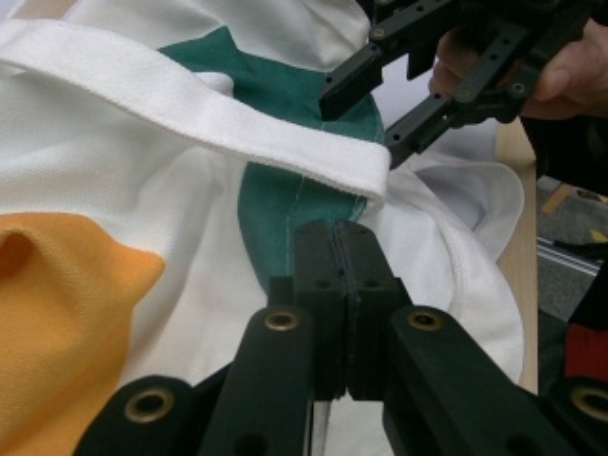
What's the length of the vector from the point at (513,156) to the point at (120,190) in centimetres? 30.3 cm.
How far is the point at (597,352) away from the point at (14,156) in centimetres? 35.1 cm.
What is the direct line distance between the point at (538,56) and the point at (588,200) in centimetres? 145.7 cm.
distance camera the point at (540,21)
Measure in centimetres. 19.2 cm.
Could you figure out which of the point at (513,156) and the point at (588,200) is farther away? The point at (588,200).
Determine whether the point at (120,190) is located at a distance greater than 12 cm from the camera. Yes.
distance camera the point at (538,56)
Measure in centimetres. 18.5 cm.
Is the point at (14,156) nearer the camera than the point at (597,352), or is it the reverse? The point at (14,156).
